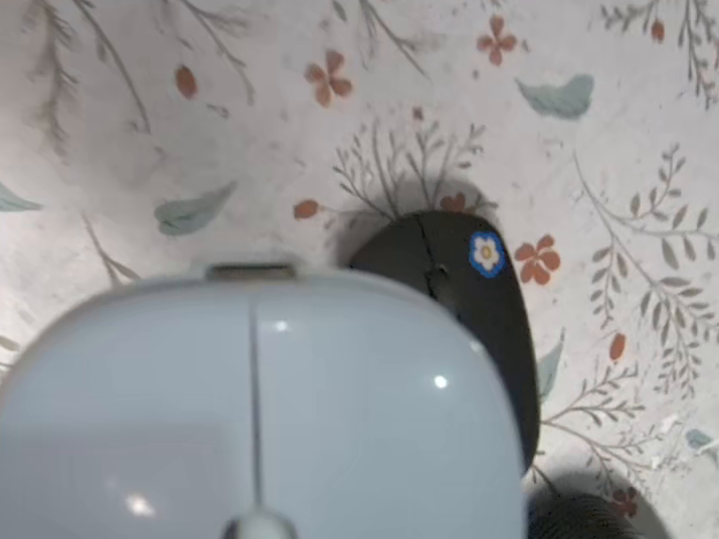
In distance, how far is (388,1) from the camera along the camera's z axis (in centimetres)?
20.8

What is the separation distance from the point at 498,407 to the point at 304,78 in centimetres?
15.0

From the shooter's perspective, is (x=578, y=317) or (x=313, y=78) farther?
(x=578, y=317)

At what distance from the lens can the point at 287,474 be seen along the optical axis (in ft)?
0.202

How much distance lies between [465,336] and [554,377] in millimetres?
197

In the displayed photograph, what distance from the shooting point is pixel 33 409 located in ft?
0.189

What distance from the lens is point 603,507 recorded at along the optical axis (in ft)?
0.857

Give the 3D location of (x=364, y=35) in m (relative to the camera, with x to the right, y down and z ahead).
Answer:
(-0.001, -0.064, 0.207)

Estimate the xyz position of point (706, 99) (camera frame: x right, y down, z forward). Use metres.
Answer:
(0.114, -0.053, 0.258)

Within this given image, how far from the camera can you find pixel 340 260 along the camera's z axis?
0.714 feet

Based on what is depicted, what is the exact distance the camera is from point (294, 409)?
6.2cm

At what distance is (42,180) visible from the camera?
0.178 m

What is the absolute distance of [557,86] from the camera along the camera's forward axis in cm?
23.5

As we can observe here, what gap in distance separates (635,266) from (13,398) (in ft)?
0.786

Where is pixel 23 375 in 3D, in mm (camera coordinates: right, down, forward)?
(-32, 9, 58)

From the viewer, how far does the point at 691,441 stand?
289 millimetres

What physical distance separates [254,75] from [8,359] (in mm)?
106

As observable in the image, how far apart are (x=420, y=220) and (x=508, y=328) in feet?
0.134

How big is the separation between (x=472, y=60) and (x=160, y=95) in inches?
3.80
